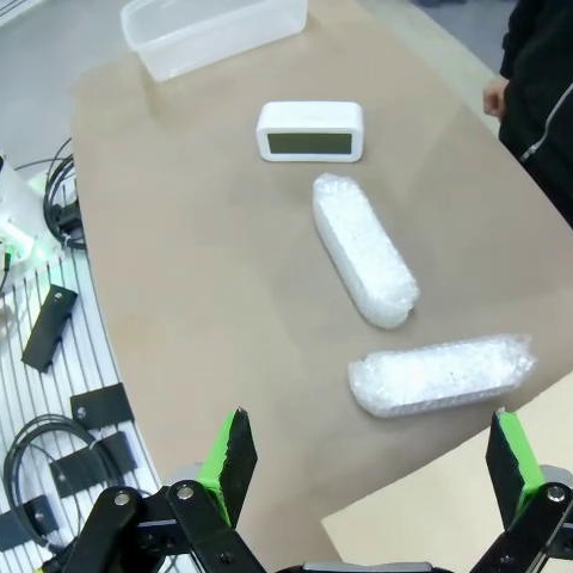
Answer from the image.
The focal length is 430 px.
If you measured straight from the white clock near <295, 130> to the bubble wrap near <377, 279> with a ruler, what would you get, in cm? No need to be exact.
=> About 23 centimetres, straight-line.
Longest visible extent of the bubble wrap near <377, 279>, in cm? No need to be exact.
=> Somewhere around 18 centimetres.
